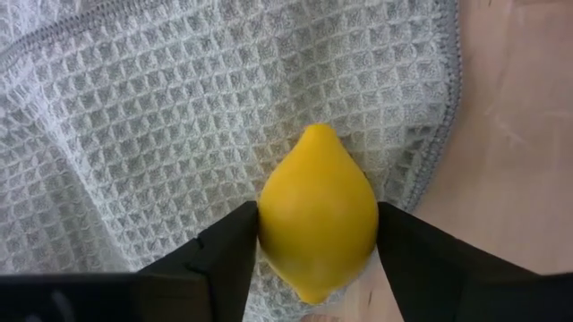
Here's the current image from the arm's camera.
Is the yellow lemon located at column 318, row 219 narrow enough to fit between fingers with a 7 cm opening? Yes
Relative position in the image: is the grey-blue waffle cloth located at column 180, row 134 right or left of the yellow lemon located at column 318, row 219? Left
Relative to where the grey-blue waffle cloth located at column 180, row 134 is in the frame, is the yellow lemon located at column 318, row 219 up or down? Down
